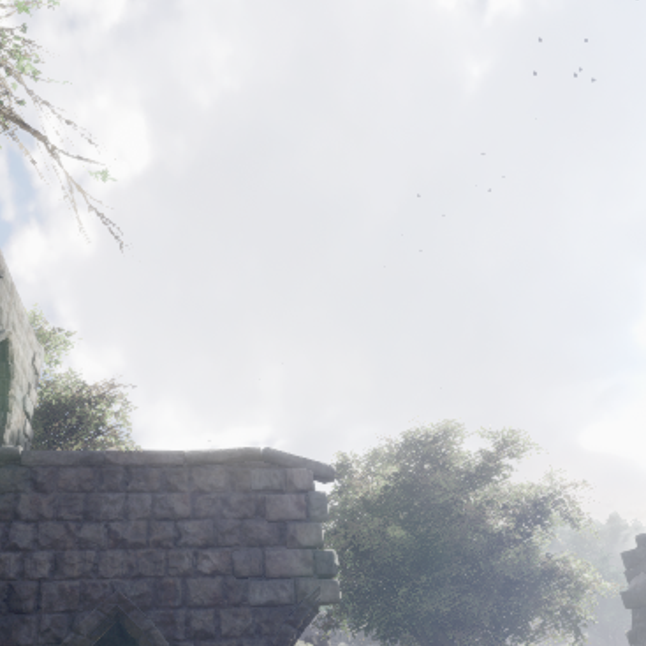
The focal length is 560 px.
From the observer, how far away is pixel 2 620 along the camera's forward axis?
22.1ft

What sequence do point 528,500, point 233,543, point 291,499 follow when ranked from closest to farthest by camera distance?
point 233,543 < point 291,499 < point 528,500

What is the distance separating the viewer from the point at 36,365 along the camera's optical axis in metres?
13.1

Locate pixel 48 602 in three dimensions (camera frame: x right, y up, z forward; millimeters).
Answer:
(-3773, -3842, 6994)

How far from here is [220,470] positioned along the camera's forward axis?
339 inches

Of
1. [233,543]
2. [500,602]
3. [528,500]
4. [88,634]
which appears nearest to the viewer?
[88,634]

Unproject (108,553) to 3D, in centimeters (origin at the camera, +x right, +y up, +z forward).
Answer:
(-312, -334, 753)

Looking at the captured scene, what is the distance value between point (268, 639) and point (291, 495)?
211cm

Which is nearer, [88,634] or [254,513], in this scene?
[88,634]

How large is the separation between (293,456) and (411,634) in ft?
40.5

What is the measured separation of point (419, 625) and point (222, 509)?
38.5 ft

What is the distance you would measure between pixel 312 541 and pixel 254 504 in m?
1.05

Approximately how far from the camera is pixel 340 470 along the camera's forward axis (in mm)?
20894

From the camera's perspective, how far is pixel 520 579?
13.9 m

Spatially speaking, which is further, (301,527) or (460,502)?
(460,502)

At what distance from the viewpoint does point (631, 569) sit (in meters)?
13.4

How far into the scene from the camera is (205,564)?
7775 millimetres

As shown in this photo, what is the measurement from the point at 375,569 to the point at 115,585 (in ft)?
34.6

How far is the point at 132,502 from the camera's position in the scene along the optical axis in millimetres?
8015

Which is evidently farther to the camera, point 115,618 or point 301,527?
point 301,527

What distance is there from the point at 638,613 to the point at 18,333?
15.0m

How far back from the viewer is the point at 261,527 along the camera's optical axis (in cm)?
828

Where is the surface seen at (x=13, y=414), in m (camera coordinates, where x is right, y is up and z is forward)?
(-6.78, -2.02, 11.49)
